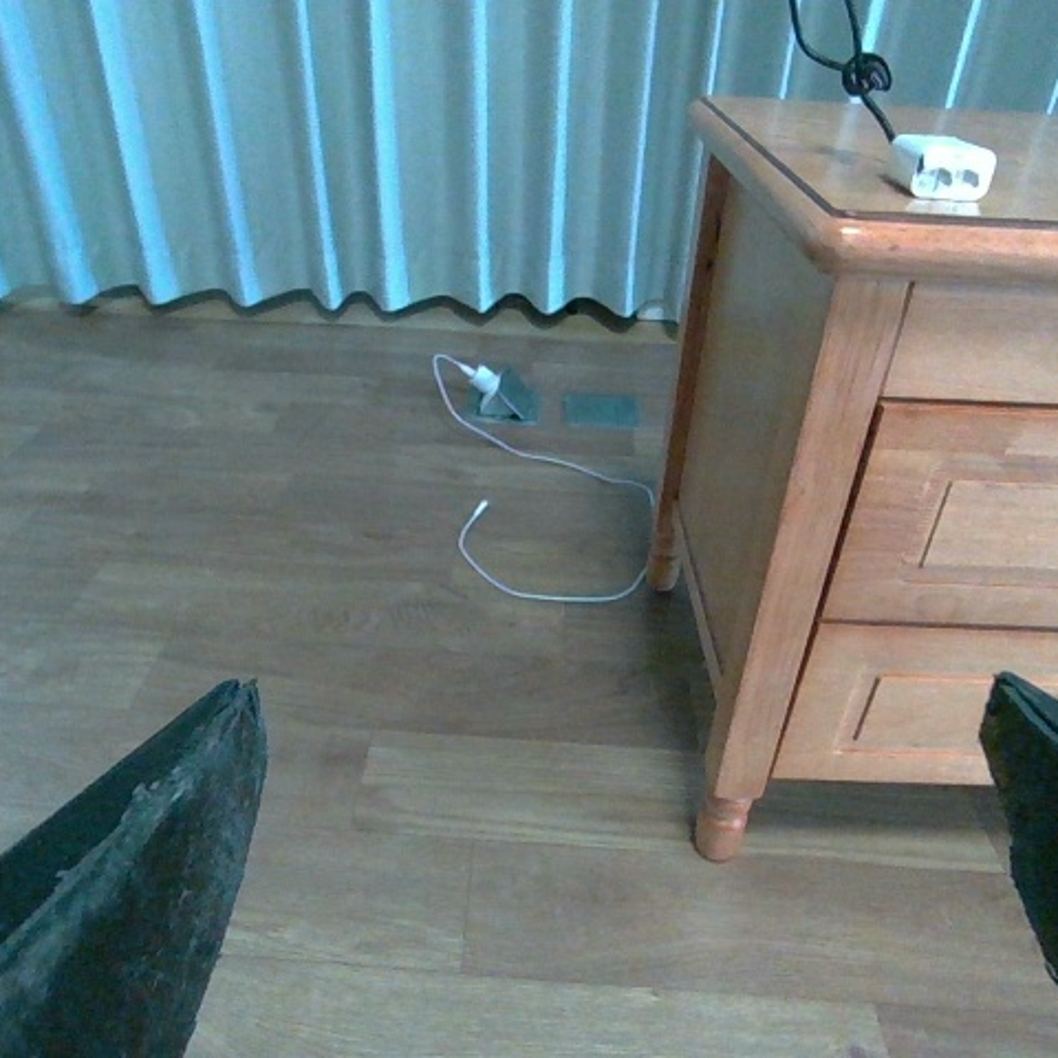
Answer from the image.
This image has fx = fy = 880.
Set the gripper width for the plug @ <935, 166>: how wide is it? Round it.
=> To fit around the plug @ <935, 166>, the fingers should spread 3cm.
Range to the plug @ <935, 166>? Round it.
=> The plug @ <935, 166> appears at a camera distance of 43cm.
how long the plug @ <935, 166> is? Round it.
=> The length of the plug @ <935, 166> is about 5cm.
